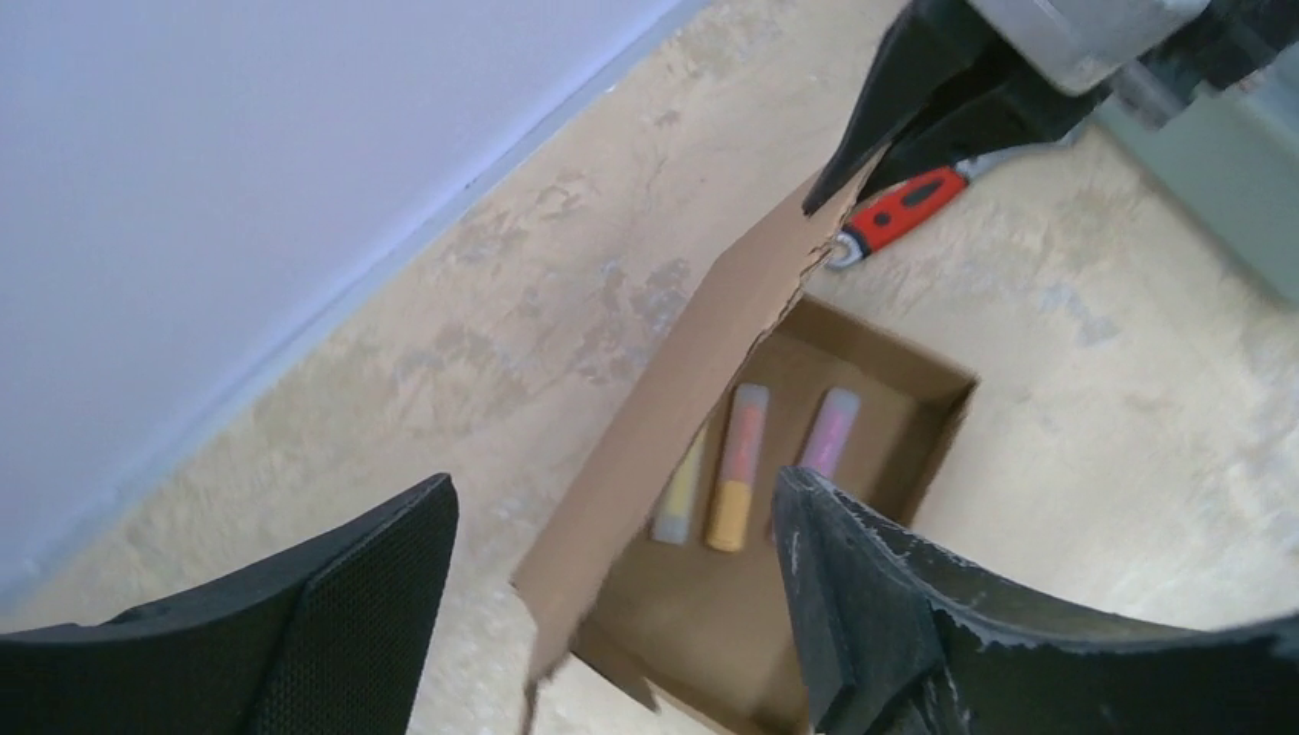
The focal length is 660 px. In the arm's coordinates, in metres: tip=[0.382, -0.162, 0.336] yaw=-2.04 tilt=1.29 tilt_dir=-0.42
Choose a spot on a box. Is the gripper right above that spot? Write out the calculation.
Box: at (670, 613)
Spot straight below the gripper: (713, 613)
Error right in the picture ≈ -0.029 m
Error up in the picture ≈ 0.001 m
Picture right, in the arm's axes = (cos(yaw), sin(yaw)) = (cos(-2.04), sin(-2.04)) = (-0.452, -0.892)
Picture up, in the arm's axes = (-sin(yaw), cos(yaw)) = (0.892, -0.452)
Move = error right × picture right + error up × picture up = -0.029 × (-0.452, -0.892) + 0.001 × (0.892, -0.452) = (0.014, 0.025) m
Goal = tip + move = (0.382, -0.162) + (0.014, 0.025) = (0.396, -0.137) m
Distance to move = √(0.014² + 0.025²) = 0.029 m
Lined up (within 0.02 m)? 0.029 ≥ 0.02, so no
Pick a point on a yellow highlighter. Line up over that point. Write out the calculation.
Yellow highlighter: at (728, 521)
Spot straight below the gripper: (713, 613)
Error right in the picture ≈ 0.013 m
Error up in the picture ≈ 0.057 m
Picture right, in the arm's axes = (cos(yaw), sin(yaw)) = (cos(-2.04), sin(-2.04)) = (-0.452, -0.892)
Picture up, in the arm's axes = (-sin(yaw), cos(yaw)) = (0.892, -0.452)
Move = error right × picture right + error up × picture up = 0.013 × (-0.452, -0.892) + 0.057 × (0.892, -0.452) = (0.045, -0.037) m
Goal = tip + move = (0.382, -0.162) + (0.045, -0.037) = (0.427, -0.199) m
Distance to move = √(0.045² + (-0.037)²) = 0.058 m
Lined up to begin with (within 0.02 m)? 0.058 ≥ 0.02, so no
